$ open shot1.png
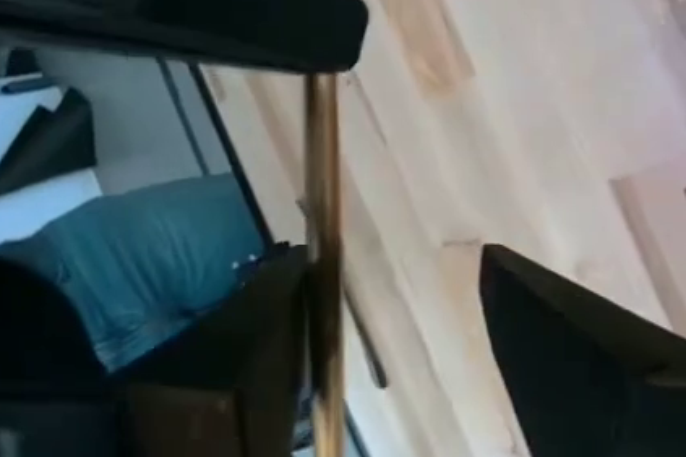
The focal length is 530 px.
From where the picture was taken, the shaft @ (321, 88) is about 0.09 m away.
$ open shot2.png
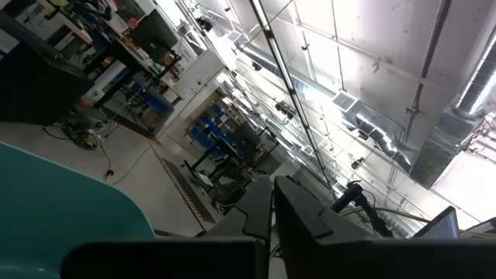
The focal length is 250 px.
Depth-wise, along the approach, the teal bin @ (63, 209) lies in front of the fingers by 0.14 m.
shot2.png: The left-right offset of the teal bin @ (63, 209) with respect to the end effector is 0.22 m left.
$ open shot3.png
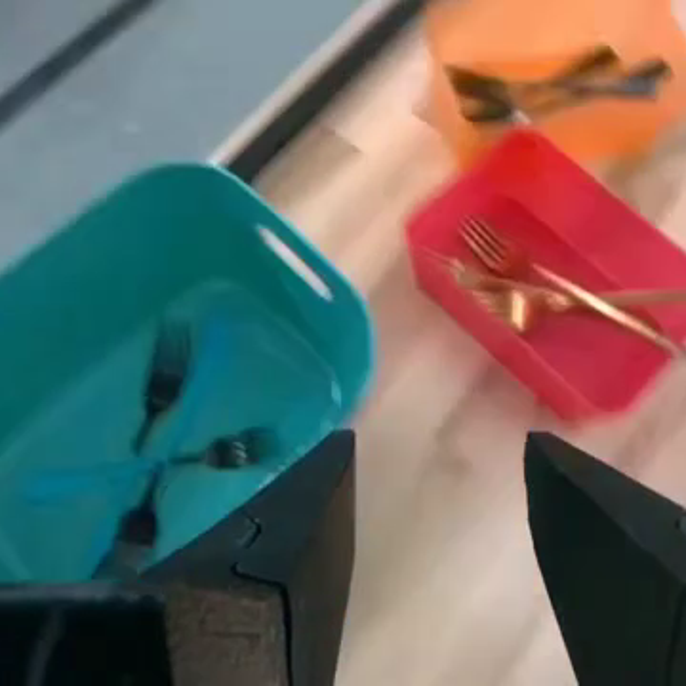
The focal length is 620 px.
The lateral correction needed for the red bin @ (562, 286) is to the right.
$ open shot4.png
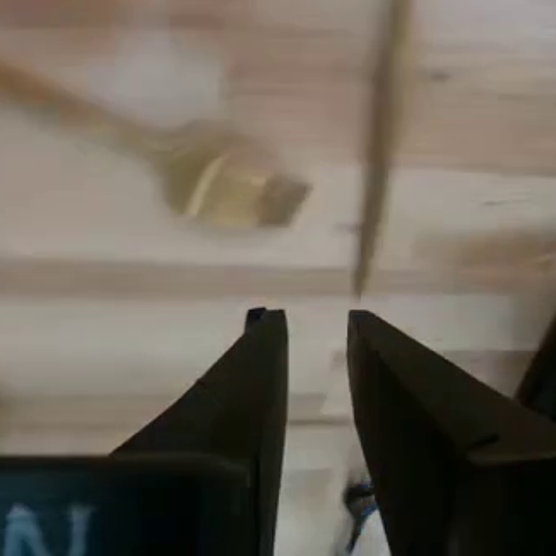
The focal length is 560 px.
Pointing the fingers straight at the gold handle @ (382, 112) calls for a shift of 0.02 m right and 0.03 m up.
